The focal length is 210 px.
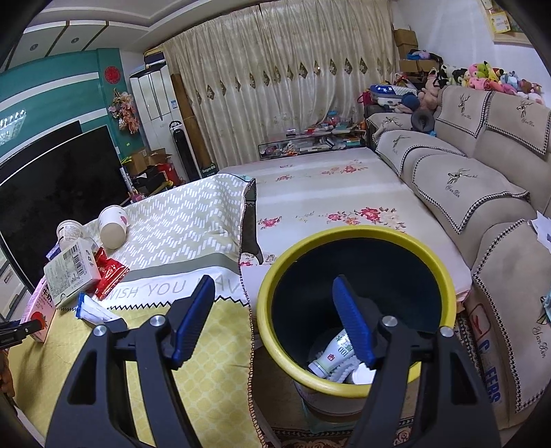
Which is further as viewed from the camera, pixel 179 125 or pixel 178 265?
pixel 179 125

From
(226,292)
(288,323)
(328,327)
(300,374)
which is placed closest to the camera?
(300,374)

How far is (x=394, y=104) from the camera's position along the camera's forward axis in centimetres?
160.2

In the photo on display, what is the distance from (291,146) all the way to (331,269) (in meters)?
2.330

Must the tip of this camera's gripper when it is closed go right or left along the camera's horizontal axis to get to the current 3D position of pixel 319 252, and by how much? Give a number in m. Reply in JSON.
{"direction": "right", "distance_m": 0.066}

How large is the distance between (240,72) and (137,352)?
2946 mm

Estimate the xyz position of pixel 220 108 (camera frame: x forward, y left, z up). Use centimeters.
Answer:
(246.2, 71.0, 156.8)

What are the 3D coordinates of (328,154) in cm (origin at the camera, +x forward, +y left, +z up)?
(215.9, -59.7, 77.6)

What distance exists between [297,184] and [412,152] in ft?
3.021

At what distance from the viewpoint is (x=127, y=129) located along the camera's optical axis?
190.5 centimetres

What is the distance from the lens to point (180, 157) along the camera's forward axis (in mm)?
2249

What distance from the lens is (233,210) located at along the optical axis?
0.392 meters

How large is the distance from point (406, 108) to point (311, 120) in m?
1.283

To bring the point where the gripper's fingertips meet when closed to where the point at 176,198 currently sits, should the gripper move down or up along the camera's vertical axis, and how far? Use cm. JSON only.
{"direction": "up", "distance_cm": 9.3}

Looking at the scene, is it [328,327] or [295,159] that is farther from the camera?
[295,159]

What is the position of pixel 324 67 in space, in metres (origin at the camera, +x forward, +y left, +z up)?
(2.019, -0.628, 1.961)

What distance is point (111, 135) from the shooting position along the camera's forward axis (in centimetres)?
170.5

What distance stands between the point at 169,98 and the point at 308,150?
72.54 inches

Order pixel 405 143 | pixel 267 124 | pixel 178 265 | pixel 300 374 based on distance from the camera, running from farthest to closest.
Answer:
pixel 267 124 > pixel 405 143 > pixel 178 265 > pixel 300 374

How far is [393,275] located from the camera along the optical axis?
279 millimetres

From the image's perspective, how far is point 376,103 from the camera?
178.0cm

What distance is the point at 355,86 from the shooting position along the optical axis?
2106 mm

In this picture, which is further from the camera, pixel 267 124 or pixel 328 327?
pixel 267 124

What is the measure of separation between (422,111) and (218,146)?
2557mm

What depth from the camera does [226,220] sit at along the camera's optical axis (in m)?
0.320

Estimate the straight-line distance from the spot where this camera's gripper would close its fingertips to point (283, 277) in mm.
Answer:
148

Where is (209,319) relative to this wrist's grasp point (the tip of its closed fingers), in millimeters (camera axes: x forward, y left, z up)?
(42, 59, -48)
